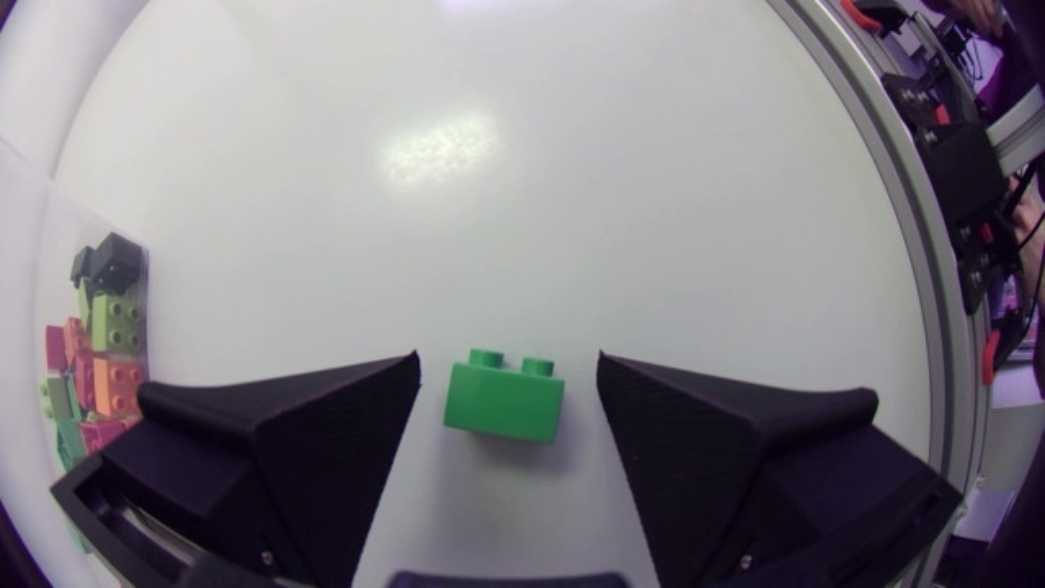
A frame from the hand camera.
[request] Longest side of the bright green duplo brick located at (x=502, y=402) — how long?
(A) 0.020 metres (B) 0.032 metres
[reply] B
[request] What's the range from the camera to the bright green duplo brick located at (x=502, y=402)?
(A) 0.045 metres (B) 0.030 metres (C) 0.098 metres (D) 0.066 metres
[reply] C
